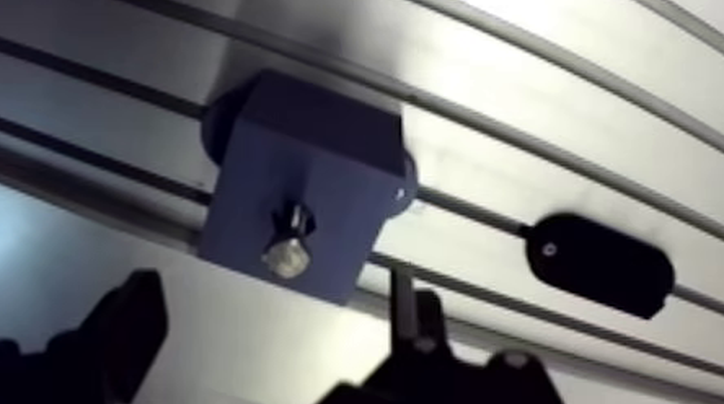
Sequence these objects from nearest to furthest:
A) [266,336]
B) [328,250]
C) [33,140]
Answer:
[328,250] < [33,140] < [266,336]

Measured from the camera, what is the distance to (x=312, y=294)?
29.1 centimetres

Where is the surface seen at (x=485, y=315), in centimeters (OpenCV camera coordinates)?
(7.7, 7.1, 38.4)

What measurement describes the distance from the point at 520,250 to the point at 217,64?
0.654 ft

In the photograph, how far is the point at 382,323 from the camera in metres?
0.378

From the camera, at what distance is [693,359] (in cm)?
40.8

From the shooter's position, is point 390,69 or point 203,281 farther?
point 203,281

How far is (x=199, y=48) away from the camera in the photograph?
0.306 meters

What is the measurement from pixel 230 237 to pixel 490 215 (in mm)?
153

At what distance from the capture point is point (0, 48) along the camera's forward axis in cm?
30.9

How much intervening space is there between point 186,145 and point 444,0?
0.515 feet

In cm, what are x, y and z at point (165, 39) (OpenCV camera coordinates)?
(-10.1, -8.4, 30.4)

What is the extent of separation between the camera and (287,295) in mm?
368

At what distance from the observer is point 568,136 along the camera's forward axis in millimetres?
321

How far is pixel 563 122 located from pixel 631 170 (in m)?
0.052

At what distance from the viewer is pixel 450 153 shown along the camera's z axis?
12.99 inches

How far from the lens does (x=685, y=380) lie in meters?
0.411

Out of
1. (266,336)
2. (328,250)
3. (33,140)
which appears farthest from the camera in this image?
(266,336)

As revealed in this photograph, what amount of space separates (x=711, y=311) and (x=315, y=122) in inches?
11.87

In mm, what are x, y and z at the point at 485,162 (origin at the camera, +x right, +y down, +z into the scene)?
(66, -22, 331)

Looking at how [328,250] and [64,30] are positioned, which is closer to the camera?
[328,250]

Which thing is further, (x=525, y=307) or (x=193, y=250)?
(x=525, y=307)
